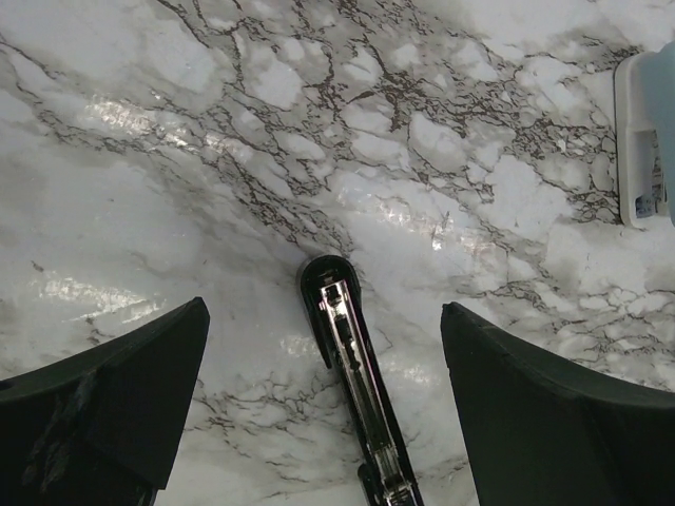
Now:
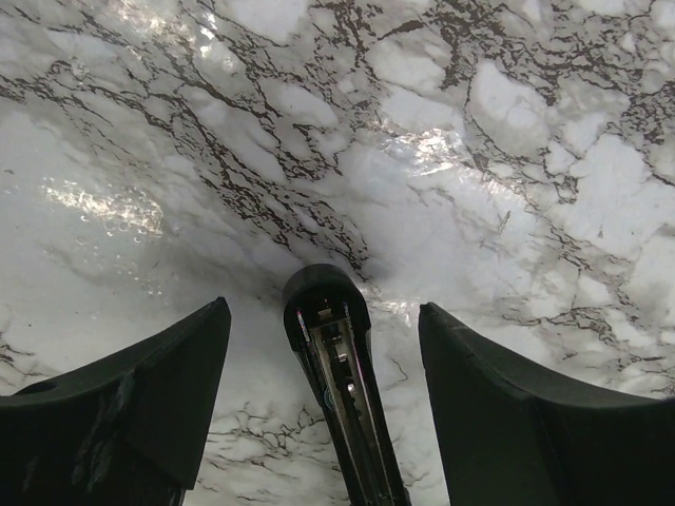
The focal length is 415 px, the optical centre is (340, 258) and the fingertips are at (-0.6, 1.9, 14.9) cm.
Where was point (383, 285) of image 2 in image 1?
[366, 269]
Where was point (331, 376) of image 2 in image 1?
[338, 337]
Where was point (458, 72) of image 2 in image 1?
[399, 120]
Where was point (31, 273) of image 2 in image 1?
[118, 272]
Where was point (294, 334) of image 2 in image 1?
[306, 311]
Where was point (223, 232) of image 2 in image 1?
[252, 235]
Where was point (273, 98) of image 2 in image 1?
[283, 143]
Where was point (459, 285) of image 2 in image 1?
[421, 267]
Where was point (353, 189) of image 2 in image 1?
[339, 200]
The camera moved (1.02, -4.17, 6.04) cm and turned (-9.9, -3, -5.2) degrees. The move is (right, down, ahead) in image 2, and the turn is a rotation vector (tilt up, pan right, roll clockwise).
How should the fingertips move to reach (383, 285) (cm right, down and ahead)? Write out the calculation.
In image 1: (366, 269)
Lens distortion: small
Corrected for the turn = (366, 269) rotated by (9.9, 3, 5.2) degrees = (390, 200)
Shift in y = 200 - 285 = -85 px
Pixels from centre = 200 - 258 = -58 px
Depth = (focal length × move down - pixels from centre × move ahead) / shift = (415 × (-4.17) - (-58) × 6.04) / (-85) = (-1730.55 - (-350.32)) / (-85) = -1380.23 / (-85) = 16.2 cm
Right of the camera = (x - centre x) × depth / focal length = (383 - 340) × 16.2 / 415 = 1.7 cm
Down from the camera = (y - centre y) × depth / focal length = (285 - 258) × 16.2 / 415 = 1.1 cm
From the fingertips = (right, down, depth) - fingertips = (1.7, 1.1, 16.2) - (-0.6, 1.9, 14.9) = (2.3, -0.8, 1.3) cm
If I closed now, would that point be between the fingertips? maybe
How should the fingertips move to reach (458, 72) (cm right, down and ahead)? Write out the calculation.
In image 1: (399, 120)
Lens distortion: small, but there's too little parallax to triangulate reliably
Estimated depth ≈ 14.1 cm
Right of the camera = (x - centre x) × depth / focal length = (458 - 340) × 14.1 / 415 = 4.0 cm
Down from the camera = (y - centre y) × depth / focal length = (72 - 258) × 14.1 / 415 = -6.3 cm
From the fingertips = (right, down, depth) - fingertips = (4.0, -6.3, 14.1) - (-0.6, 1.9, 14.9) = (4.6, -8.2, -0.8) cm
If I closed now, would that point be between the fingertips? no
